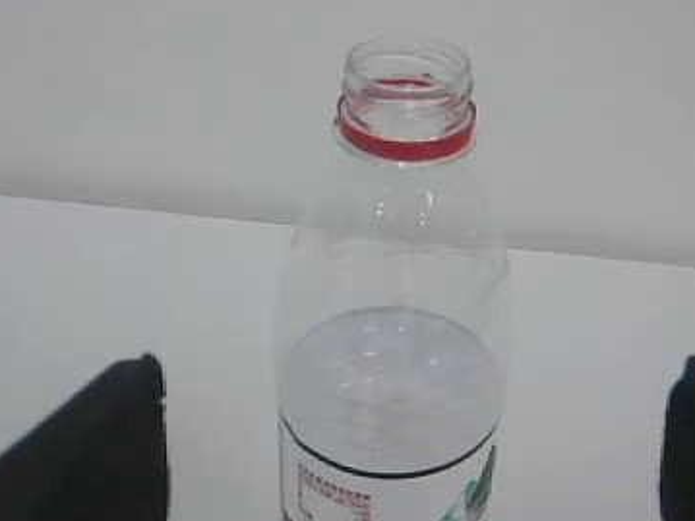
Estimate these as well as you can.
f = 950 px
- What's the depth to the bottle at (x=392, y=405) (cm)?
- ~23.4 cm
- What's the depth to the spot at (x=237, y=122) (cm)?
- ~52.5 cm
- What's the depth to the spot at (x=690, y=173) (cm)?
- ~49.6 cm
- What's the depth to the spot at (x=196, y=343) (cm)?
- ~46.9 cm
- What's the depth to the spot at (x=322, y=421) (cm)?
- ~24.2 cm
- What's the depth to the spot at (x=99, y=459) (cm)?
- ~9.9 cm
